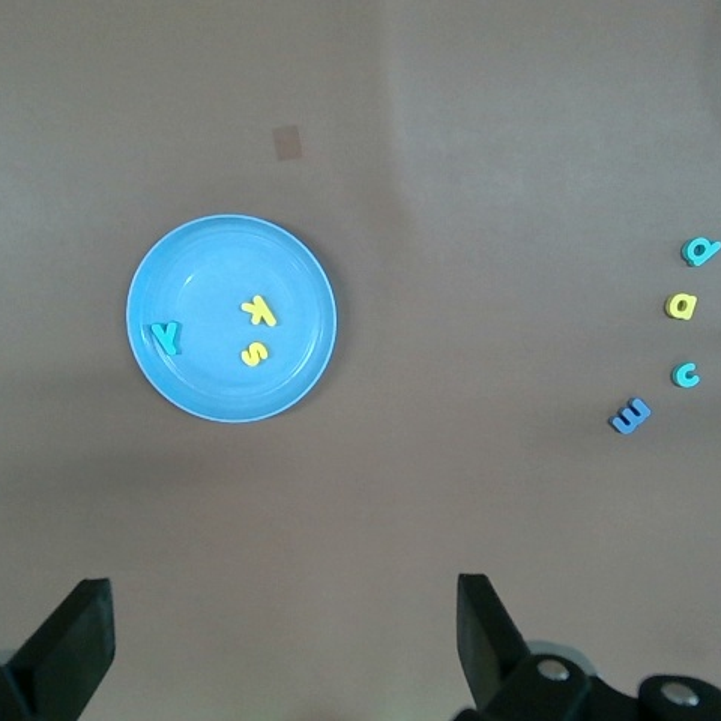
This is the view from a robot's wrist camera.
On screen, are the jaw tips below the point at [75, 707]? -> no
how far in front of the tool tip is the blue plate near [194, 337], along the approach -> approximately 41.4 centimetres
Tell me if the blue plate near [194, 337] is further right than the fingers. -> no
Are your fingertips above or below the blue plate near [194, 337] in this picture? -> below
